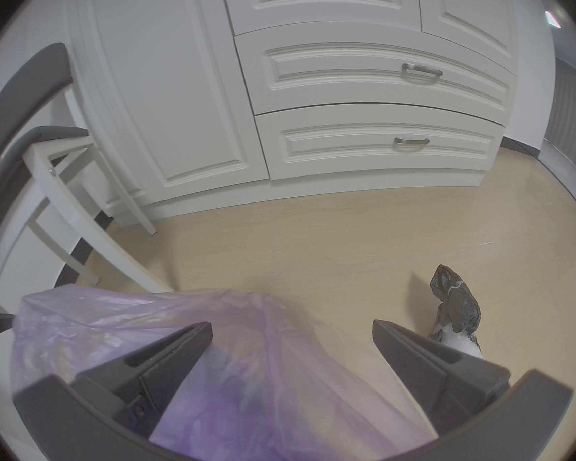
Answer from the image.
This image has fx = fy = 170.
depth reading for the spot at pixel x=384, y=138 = 15.3 in
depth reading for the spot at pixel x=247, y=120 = 14.7 in
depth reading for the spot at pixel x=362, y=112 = 13.7 in
